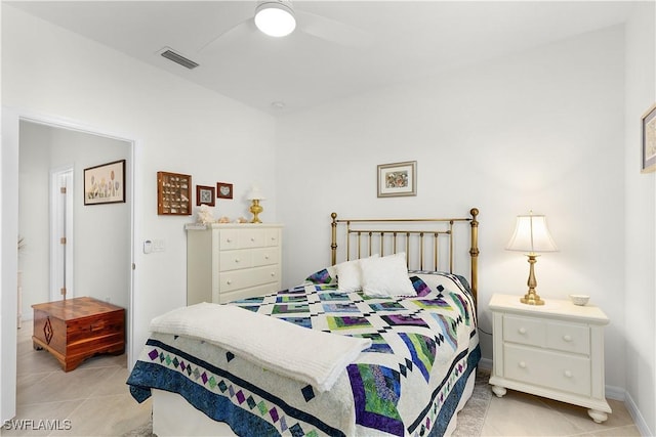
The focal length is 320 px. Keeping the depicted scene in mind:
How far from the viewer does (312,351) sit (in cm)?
131

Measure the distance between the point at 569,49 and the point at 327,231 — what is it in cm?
270

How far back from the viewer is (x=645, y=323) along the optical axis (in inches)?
76.7

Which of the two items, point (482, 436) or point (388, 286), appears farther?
point (388, 286)

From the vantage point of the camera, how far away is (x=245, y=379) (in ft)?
4.72

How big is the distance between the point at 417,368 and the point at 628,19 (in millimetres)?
2803

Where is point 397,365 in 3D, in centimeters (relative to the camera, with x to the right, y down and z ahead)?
(29, 62, 135)

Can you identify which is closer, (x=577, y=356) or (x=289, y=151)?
(x=577, y=356)

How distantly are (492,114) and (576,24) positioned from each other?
78 cm

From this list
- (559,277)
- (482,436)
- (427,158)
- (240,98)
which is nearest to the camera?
(482,436)

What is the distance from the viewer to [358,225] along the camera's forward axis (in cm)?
353

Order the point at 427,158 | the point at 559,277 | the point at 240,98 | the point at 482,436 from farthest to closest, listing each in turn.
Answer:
the point at 240,98
the point at 427,158
the point at 559,277
the point at 482,436

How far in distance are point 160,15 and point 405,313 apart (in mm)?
2595

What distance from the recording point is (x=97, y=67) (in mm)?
2562

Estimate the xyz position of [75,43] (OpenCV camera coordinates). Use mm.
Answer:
(-1910, -1325, 2438)

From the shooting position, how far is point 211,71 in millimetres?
3027

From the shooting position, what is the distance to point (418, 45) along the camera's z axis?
258cm

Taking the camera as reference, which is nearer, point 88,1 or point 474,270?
point 88,1

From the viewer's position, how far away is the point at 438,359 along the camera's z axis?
1659 mm

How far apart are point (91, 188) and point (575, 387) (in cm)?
485

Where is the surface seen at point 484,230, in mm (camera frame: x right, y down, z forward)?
(1362, 107, 2811)

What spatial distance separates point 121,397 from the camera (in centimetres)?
238

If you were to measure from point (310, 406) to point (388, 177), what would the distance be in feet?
8.18
